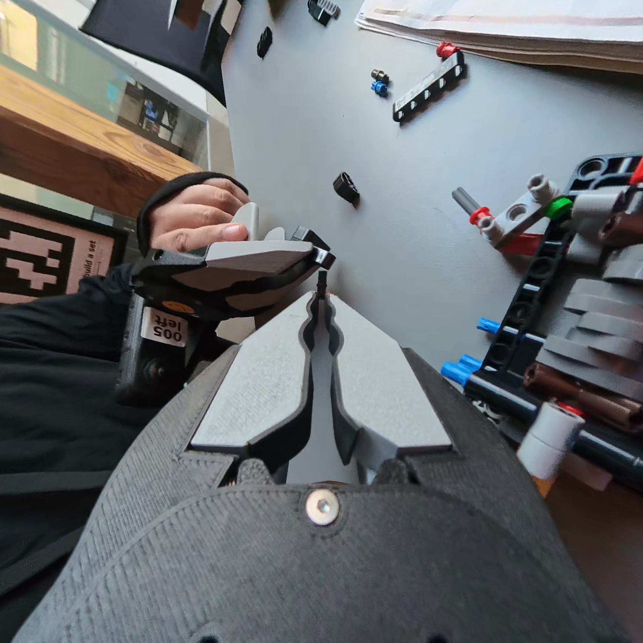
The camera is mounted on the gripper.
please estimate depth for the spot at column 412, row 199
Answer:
about 5.8 inches
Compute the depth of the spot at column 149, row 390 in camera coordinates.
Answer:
about 7.8 inches
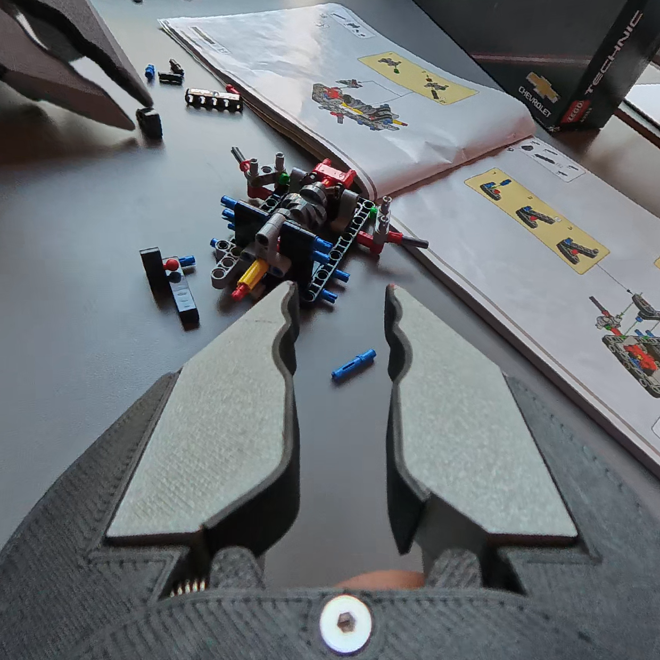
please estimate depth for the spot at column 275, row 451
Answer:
about 3.0 inches
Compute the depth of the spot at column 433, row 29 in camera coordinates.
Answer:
about 18.2 inches
